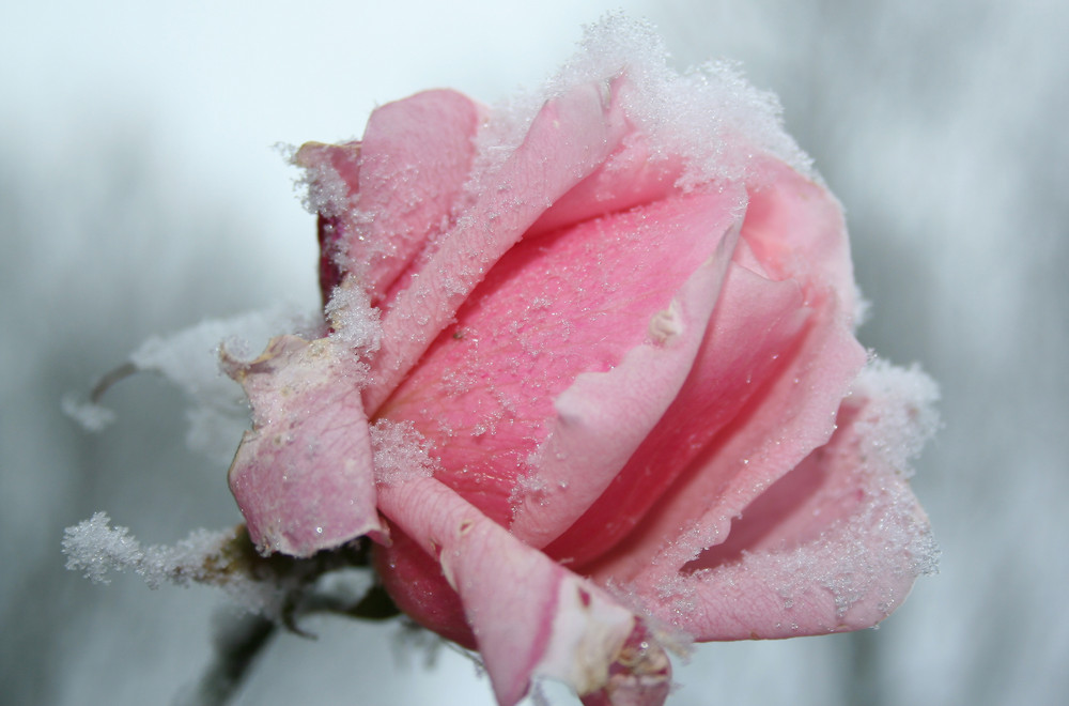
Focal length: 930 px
camera to the spot at (656,87) distance pls
No need to be exact. Reply in plain English.
Answer:
The z-distance from the camera to the spot at (656,87) is 80 millimetres.
camera to the rose petal at (569,340) distance pls
No need to be exact. Reply in plain English.
Answer:
The z-distance from the camera to the rose petal at (569,340) is 72 millimetres.
camera to the outer petal at (739,393) distance pls
No need to be exact. Reply in plain English.
Answer:
The z-distance from the camera to the outer petal at (739,393) is 77 millimetres.
camera to the spot at (651,64) distance pls
No need to be exact. Reply in plain English.
Answer:
The z-distance from the camera to the spot at (651,64) is 80 millimetres.
